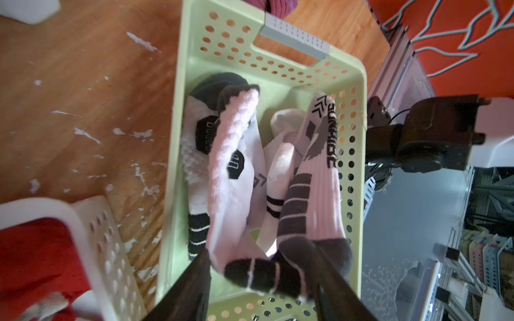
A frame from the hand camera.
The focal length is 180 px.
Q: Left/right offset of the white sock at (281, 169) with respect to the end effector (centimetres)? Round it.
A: Right by 2 centimetres.
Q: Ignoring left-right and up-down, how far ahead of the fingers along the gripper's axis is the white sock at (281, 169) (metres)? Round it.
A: 0.08 metres.
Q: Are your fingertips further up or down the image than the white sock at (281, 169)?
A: Down.
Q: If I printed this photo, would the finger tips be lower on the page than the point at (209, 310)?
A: No.
